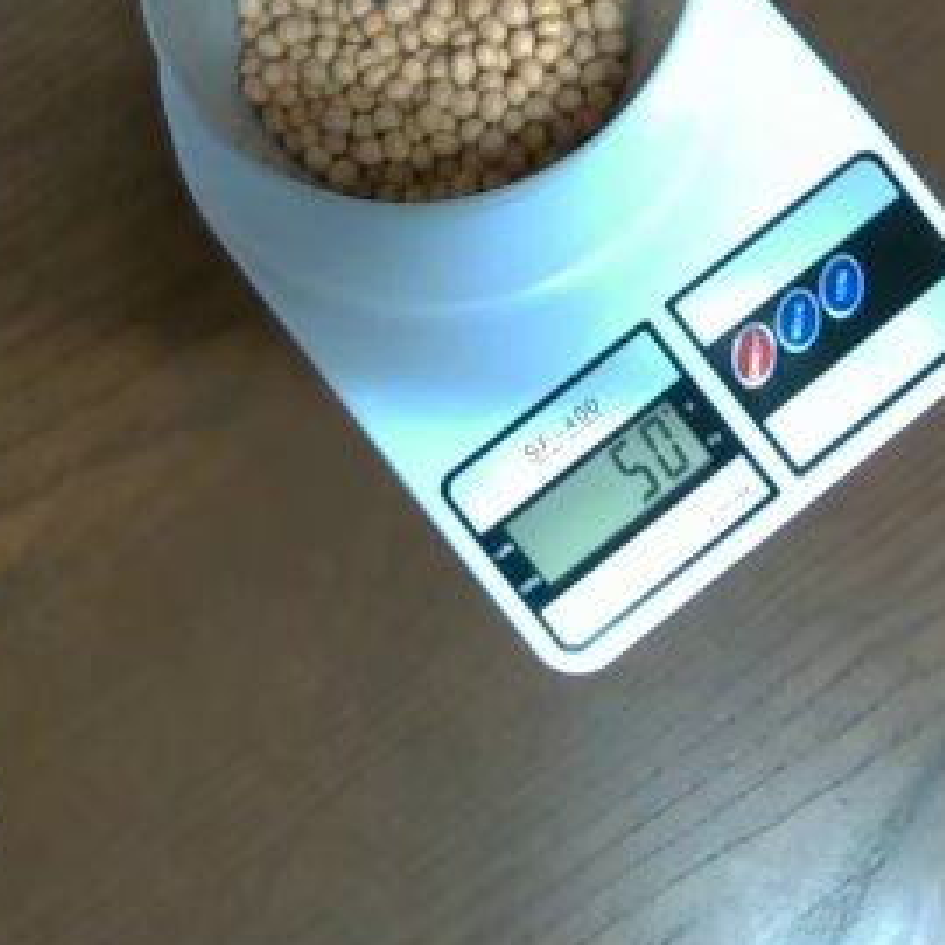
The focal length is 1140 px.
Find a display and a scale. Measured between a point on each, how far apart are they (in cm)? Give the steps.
Display: at (656, 456), depth ≈ 28.6 cm
Scale: at (624, 341), depth ≈ 28.7 cm
Difference in the image plane ≈ 3.0 cm
Depth difference = 28.7 - 28.6 = 0.1 cm
Distance = √(difference in the image plane² + depth difference²) = √(3.0² + 0.1²) = 3.0 cm
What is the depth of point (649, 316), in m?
0.29
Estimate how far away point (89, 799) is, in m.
0.30
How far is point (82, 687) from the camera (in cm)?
30.1
